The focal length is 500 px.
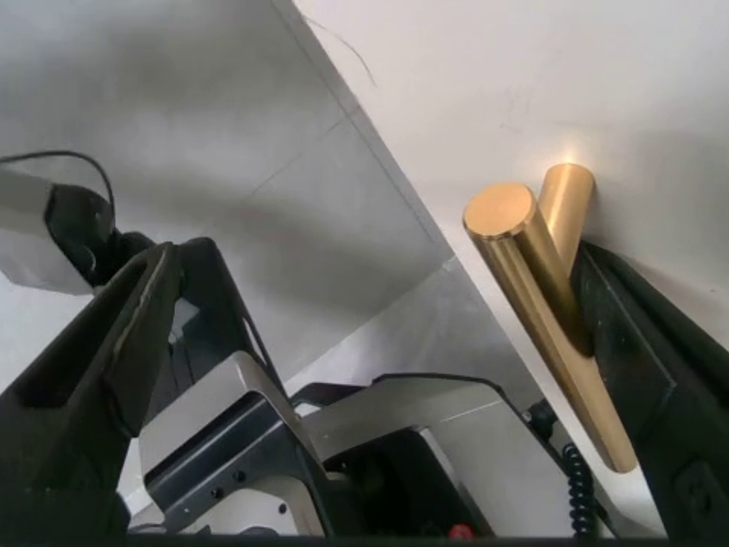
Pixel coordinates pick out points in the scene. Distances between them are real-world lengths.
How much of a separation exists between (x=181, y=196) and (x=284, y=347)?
40.6 cm

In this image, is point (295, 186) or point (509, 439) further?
point (295, 186)

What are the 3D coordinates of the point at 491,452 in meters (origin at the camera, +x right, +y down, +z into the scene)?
(0.139, 0.198, 0.559)

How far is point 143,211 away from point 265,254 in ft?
0.662

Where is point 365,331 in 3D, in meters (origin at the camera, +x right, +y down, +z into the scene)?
(-0.001, 0.120, 1.027)

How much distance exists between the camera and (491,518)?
0.537 metres

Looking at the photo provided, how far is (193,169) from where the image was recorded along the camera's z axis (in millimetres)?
667

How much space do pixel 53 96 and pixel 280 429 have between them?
1.544ft

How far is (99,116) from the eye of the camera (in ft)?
1.914

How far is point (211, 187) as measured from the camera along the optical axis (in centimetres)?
69.6

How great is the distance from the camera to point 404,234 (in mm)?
885

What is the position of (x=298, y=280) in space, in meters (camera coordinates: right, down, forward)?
(-0.119, 0.012, 0.876)

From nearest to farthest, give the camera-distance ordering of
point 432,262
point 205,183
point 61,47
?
point 61,47 → point 205,183 → point 432,262

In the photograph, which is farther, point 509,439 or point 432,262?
point 432,262

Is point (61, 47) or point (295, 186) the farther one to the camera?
point (295, 186)

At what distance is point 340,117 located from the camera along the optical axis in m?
0.693

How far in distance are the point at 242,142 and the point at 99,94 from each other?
18.0 cm

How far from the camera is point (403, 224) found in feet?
2.845

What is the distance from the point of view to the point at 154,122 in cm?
60.6

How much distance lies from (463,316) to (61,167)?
67.7 cm

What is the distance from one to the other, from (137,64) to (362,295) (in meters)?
0.553

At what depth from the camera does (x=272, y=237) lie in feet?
2.593

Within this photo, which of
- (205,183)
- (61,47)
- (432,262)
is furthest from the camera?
(432,262)
